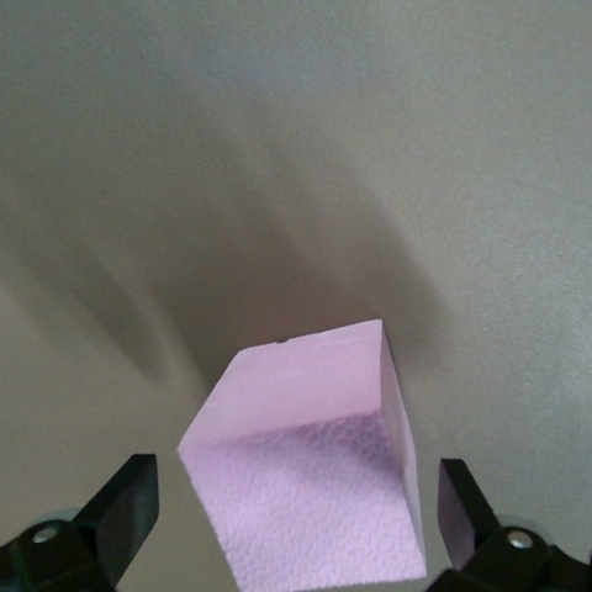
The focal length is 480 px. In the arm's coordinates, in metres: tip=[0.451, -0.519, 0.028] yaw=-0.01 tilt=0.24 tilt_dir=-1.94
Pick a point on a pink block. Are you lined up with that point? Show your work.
Pink block: pixel (307, 476)
Spot straight below the gripper: (299, 482)
Gap right in the image ≈ 0.008 m
Gap up in the image ≈ 0.030 m
Image right, in the arm's axes = (cos(yaw), sin(yaw)) = (cos(-0.01), sin(-0.01)) = (1.000, -0.010)
Image up, in the arm's axes = (-sin(yaw), cos(yaw)) = (0.010, 1.000)
Move = gap right * image right + gap up * image up = 0.008 * (1.000, -0.010) + 0.030 * (0.010, 1.000) = (0.008, 0.030) m
New position = tip + move = (0.451, -0.519) + (0.008, 0.030) = (0.459, -0.489) m
Distance to move = sqrt(0.008^2 + 0.030^2) = 0.031 m
Lined up (within 0.02 m)? 0.031 >= 0.02, so no
